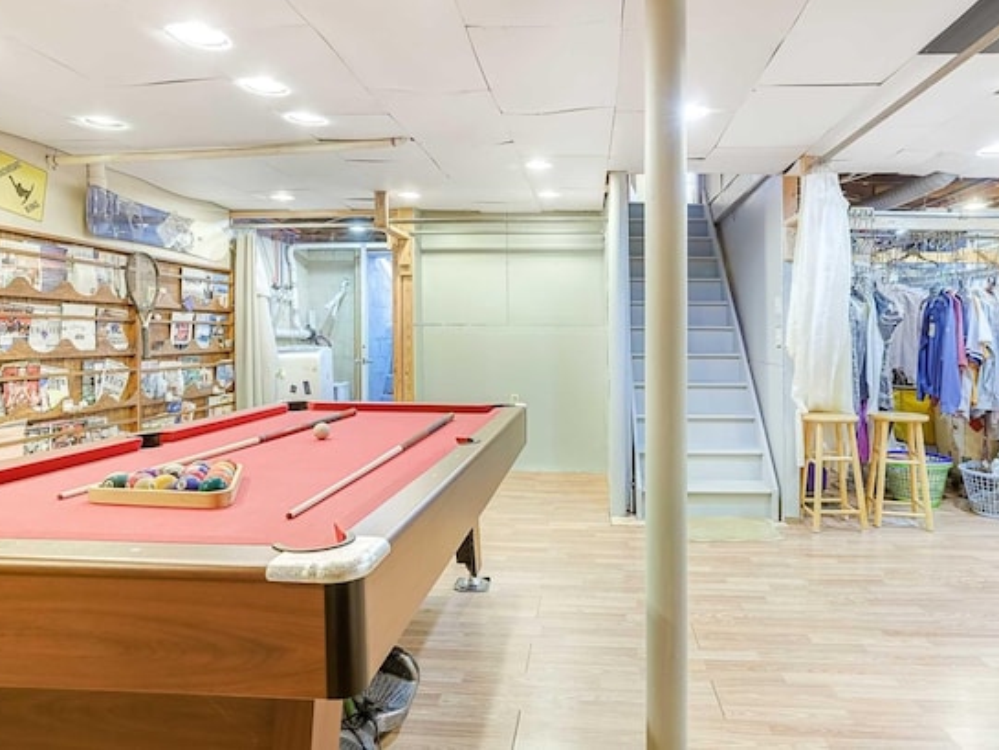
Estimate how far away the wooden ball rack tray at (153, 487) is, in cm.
135.5
